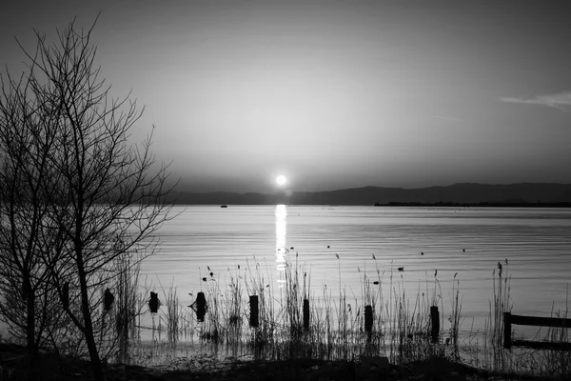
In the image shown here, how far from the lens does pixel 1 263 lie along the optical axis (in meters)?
9.84

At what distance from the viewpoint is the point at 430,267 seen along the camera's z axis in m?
35.9

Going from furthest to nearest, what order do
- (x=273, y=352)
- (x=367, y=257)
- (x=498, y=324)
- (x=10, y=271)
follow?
(x=367, y=257)
(x=498, y=324)
(x=273, y=352)
(x=10, y=271)

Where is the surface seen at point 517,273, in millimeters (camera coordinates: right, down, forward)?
(14632, 5258, 32750)

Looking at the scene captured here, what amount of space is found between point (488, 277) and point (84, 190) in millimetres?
27993

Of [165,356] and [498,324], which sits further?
[498,324]

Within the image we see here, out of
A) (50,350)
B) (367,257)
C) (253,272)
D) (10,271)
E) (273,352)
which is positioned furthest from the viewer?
(367,257)

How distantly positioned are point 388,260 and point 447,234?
1382 inches

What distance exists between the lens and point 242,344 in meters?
16.1

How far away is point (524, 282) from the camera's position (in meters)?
29.5

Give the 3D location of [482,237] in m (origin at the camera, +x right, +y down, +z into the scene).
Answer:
(24.75, 5.93, 65.31)

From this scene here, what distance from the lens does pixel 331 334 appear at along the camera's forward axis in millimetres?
16484

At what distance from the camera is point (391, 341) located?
16.0 m

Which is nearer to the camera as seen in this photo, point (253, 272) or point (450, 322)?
point (450, 322)

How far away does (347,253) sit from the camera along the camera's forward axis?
4647 cm

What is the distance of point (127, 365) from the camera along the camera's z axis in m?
12.6

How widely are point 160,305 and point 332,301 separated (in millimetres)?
7640

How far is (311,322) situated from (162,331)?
520 cm

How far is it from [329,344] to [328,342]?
61mm

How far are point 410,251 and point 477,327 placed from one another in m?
28.9

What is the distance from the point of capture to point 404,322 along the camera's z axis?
15.1m

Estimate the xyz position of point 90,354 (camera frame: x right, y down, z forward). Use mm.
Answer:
(-3248, 2740, 8656)

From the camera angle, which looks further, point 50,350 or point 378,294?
point 378,294
